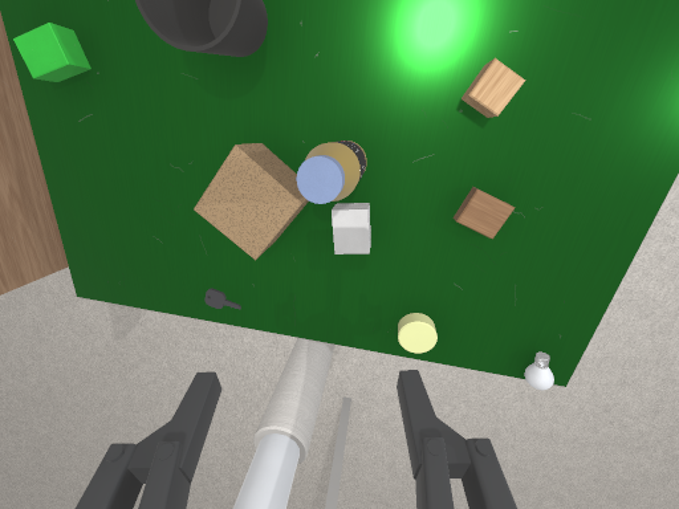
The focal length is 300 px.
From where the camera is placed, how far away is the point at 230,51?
253mm

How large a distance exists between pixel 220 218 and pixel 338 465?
1.305 meters

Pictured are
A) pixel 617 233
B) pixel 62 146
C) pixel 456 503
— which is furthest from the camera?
pixel 456 503

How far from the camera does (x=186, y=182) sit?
353mm

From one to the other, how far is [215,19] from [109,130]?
17.7 cm

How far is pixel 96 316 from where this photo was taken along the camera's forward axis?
160.4 cm

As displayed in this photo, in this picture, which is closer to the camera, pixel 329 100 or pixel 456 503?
pixel 329 100

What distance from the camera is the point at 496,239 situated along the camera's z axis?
325mm

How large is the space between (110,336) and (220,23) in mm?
1892

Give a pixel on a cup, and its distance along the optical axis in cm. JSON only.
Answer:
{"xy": [208, 24], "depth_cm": 28.5}

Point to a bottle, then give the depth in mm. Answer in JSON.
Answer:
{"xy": [328, 174], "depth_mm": 191}

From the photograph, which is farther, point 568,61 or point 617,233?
point 617,233

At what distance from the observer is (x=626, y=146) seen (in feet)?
0.908

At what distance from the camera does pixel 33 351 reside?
1787mm

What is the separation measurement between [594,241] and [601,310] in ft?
0.281

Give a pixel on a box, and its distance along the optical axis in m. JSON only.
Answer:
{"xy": [252, 198], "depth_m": 0.283}

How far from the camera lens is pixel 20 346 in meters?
1.787

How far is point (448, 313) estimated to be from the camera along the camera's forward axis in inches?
14.42

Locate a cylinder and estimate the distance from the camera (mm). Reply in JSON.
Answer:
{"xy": [417, 333], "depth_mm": 358}

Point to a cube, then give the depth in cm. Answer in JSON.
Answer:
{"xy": [492, 89], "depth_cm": 25.0}

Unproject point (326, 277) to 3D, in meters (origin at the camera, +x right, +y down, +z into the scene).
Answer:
(-0.016, 0.029, 0.373)

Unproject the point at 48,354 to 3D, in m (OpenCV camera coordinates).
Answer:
(-1.719, 0.591, 1.776)

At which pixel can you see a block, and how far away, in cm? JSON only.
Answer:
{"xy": [352, 228], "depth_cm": 31.2}
